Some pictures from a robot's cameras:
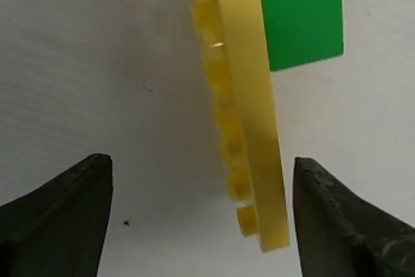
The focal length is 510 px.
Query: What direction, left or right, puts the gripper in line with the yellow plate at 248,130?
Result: right
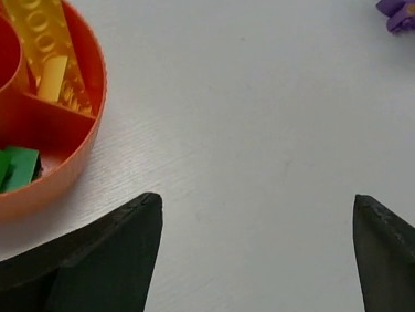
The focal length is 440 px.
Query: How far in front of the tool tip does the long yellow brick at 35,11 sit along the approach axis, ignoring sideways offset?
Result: 5.8 in
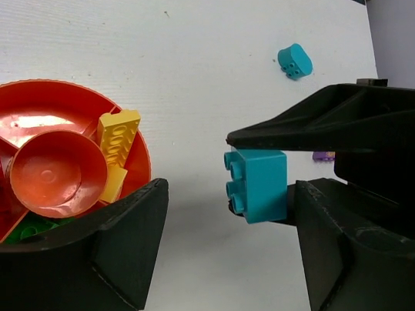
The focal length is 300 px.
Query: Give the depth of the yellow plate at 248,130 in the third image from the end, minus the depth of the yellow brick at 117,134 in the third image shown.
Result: -4.9 in
